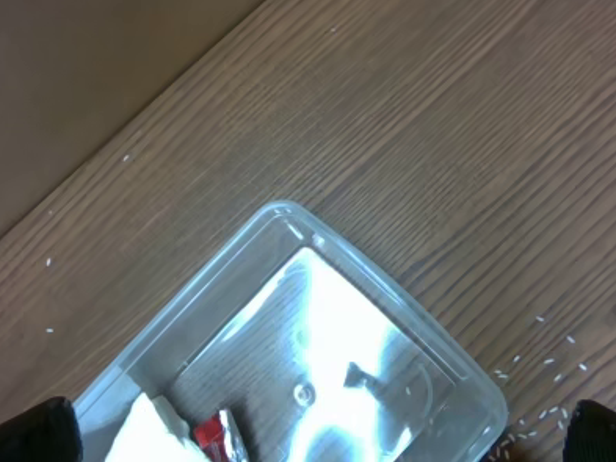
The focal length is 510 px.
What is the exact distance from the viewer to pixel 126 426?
35.6cm

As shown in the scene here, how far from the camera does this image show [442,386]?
1.189ft

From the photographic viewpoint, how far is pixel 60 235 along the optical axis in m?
0.433

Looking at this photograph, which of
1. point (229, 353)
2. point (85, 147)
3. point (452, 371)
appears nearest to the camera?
point (452, 371)

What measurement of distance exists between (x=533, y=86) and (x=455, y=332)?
20.0 cm

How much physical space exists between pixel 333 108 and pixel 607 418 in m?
0.359

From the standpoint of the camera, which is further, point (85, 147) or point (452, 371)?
point (85, 147)

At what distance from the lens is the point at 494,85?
0.396 m

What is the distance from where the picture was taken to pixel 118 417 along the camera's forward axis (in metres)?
0.386

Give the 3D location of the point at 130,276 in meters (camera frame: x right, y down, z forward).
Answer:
(-0.144, 0.037, 0.417)

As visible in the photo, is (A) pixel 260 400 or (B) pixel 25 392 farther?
(B) pixel 25 392

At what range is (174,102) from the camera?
43.8 cm

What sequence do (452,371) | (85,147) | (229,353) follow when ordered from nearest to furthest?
(452,371) < (229,353) < (85,147)

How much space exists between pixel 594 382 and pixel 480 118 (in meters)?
0.210

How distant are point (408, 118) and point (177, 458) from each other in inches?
11.90

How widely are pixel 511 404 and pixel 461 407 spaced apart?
0.035m

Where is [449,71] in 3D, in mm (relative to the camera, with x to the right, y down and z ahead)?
(113, -127, 404)

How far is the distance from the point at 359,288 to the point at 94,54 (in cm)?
25.4

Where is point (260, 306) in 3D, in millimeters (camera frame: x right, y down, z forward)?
(-36, 58, 395)

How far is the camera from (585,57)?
389mm

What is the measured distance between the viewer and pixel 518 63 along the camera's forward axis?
1.301ft

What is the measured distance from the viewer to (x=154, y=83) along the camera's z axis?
42.6 cm
